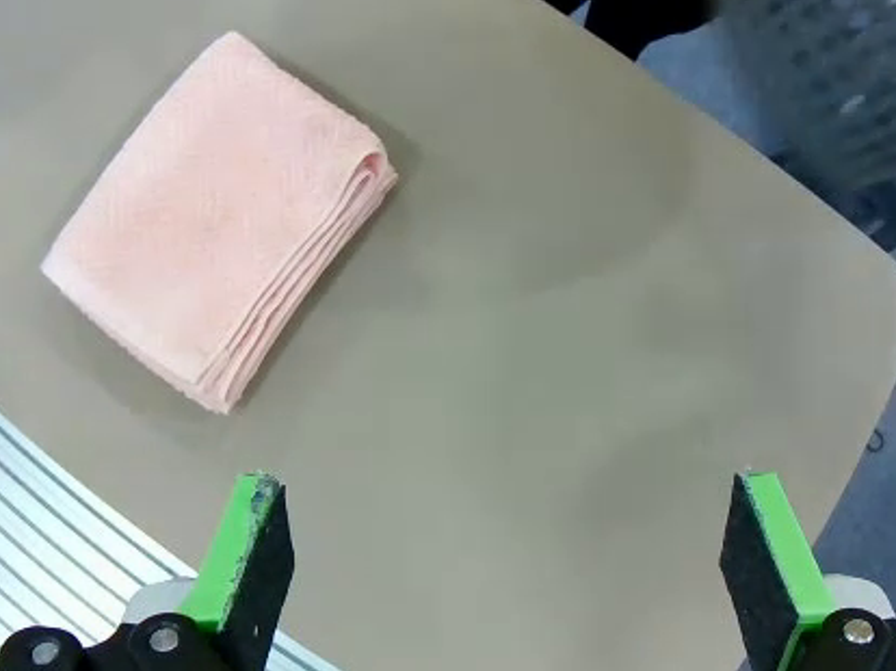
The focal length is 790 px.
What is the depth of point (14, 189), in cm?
62.6
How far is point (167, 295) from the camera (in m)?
0.570
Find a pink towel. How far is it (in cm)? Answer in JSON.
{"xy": [247, 180], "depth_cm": 59.4}
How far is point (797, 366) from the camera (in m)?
0.683
